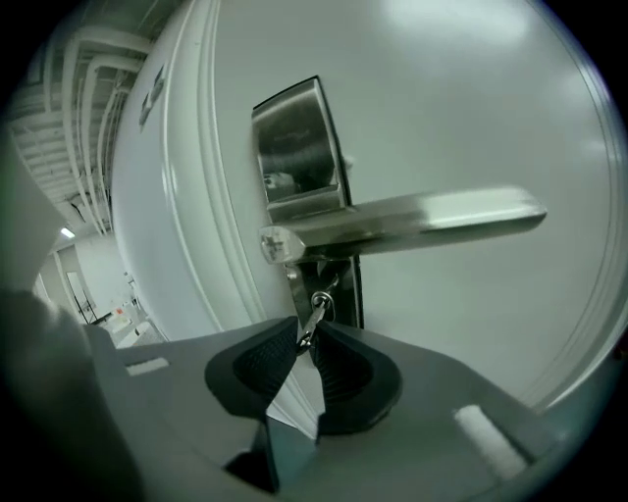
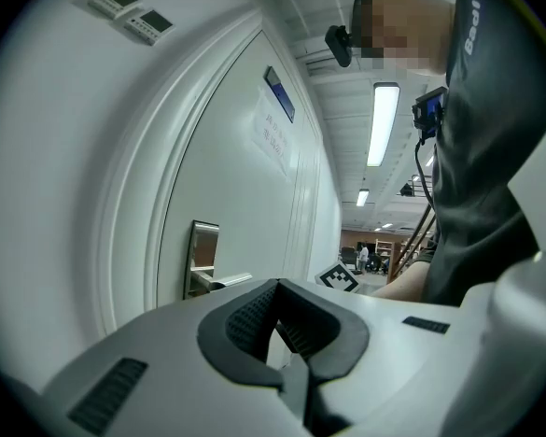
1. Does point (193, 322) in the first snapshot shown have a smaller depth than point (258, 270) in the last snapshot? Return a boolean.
true
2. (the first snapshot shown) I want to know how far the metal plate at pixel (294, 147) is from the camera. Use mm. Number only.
98
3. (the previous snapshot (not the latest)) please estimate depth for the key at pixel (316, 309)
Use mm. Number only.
131
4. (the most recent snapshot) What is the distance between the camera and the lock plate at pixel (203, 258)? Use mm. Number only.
302
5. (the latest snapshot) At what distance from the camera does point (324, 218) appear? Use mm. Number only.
1672
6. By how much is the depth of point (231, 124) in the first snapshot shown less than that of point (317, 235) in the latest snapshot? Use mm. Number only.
1320
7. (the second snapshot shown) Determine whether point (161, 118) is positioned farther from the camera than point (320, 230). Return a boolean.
false
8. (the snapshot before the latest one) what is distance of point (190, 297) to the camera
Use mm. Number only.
259
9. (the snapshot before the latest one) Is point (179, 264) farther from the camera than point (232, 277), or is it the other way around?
point (179, 264)
